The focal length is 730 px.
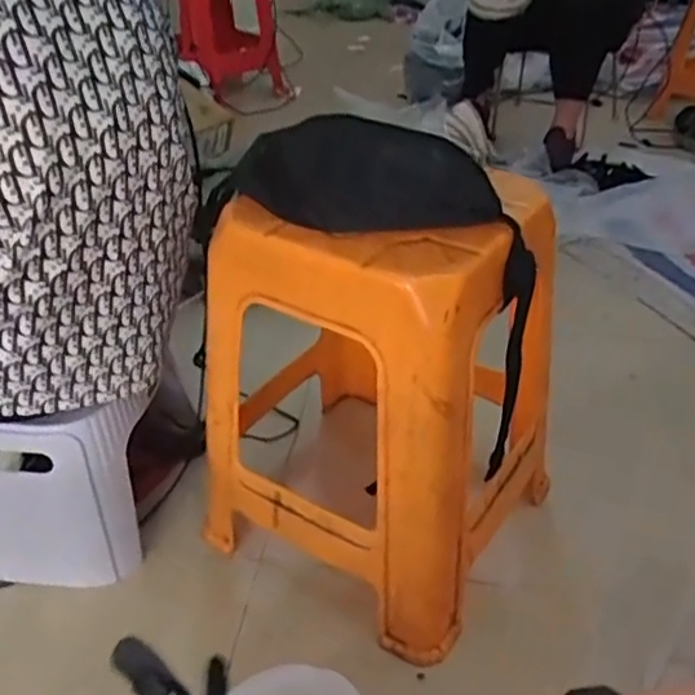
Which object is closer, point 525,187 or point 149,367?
point 525,187

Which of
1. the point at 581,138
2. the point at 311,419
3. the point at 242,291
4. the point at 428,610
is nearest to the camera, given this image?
the point at 242,291

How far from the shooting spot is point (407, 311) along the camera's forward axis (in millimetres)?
663

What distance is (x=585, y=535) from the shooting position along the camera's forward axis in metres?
1.02

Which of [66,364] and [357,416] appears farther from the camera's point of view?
[357,416]

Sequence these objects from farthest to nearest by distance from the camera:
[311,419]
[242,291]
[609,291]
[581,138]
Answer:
[581,138] → [609,291] → [311,419] → [242,291]

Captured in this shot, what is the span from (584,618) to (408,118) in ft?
4.53

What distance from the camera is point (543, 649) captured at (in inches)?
37.68

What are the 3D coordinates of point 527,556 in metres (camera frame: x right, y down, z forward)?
(0.241, 0.279, 0.980)

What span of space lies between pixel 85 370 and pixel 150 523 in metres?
0.29

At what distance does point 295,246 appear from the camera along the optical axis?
71.1 cm

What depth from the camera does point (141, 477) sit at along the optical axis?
3.442ft

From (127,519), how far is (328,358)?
0.43m

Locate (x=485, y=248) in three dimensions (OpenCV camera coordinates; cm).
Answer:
(13.1, -9.4, 69.7)

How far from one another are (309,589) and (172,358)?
0.41 meters

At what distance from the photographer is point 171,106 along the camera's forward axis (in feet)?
2.46

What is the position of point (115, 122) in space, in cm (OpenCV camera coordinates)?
(-21.9, -21.3, 69.2)

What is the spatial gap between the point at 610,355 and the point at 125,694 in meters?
0.96

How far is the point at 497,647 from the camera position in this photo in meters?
0.95

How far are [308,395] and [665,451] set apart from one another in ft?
1.90

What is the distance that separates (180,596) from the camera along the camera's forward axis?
97.6 cm

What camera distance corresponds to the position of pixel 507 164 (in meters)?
2.11

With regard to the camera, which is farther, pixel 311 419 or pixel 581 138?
pixel 581 138
